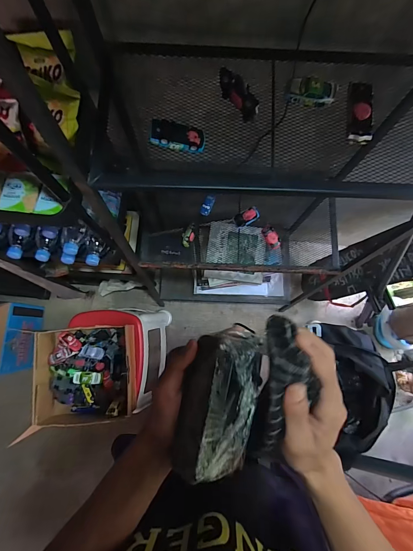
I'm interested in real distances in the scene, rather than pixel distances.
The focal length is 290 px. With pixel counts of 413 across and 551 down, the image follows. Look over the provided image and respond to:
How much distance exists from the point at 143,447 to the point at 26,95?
36.3 cm

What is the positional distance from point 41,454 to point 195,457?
1.38 m

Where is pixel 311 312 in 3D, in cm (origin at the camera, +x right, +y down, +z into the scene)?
(50.2, 17.5, 138.0)

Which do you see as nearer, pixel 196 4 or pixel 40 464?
pixel 196 4

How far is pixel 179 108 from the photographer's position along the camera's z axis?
612mm

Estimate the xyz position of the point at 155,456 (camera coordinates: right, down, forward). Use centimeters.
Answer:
(-5.0, 17.6, 28.1)

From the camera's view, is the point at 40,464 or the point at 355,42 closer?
the point at 355,42

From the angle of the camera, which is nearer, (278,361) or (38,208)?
(278,361)

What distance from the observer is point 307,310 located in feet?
4.52

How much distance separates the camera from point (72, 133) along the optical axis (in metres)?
0.52

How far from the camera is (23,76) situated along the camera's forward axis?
27.3 cm

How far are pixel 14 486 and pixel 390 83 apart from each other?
1.85 meters

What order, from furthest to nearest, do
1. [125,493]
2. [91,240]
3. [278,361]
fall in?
[91,240]
[125,493]
[278,361]

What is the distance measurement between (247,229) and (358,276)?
0.51m

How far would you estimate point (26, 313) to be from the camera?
1196 mm

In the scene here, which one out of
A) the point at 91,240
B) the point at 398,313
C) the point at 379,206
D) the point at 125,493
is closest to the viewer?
the point at 125,493

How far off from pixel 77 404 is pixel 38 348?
200 mm

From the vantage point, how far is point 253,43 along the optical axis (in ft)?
1.58

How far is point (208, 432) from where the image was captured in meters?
0.26

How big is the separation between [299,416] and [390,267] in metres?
0.84

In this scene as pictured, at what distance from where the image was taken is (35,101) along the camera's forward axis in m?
0.29

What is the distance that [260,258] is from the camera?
3.709 ft

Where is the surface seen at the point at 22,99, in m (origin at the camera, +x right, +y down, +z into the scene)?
(-0.181, -0.173, 0.284)
